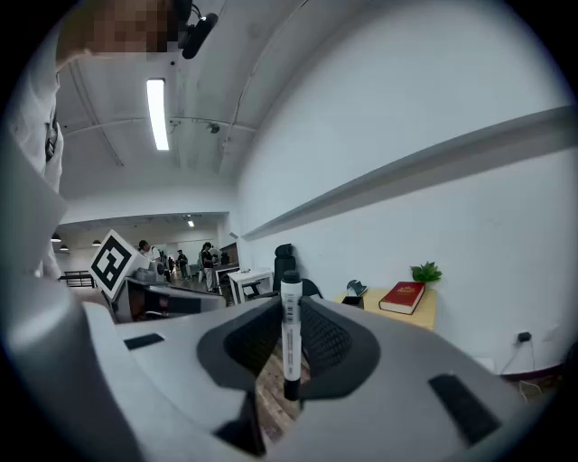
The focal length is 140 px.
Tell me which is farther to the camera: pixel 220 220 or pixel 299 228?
pixel 220 220

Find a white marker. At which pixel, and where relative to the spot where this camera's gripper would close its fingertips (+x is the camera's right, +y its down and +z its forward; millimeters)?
(290, 334), offset (6, 38, -3)

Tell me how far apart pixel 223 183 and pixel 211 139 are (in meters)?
1.234

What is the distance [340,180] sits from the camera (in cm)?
87.7

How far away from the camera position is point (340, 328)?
64 millimetres

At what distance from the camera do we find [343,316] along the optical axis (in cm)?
7.5

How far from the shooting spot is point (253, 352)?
0.067 meters

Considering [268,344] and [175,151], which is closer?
[268,344]

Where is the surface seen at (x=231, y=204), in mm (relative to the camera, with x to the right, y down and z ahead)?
(-1501, -675, 3219)

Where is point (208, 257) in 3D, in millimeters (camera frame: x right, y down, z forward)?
(-2559, 809, 3769)

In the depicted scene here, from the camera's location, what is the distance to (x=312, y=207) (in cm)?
133.3

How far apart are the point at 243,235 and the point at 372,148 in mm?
2751

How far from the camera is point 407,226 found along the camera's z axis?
2.219 ft

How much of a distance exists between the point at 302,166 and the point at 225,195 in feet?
8.755

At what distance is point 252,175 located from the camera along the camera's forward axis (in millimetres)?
2236

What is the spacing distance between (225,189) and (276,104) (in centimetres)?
237.2

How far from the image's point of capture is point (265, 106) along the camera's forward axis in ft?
5.080
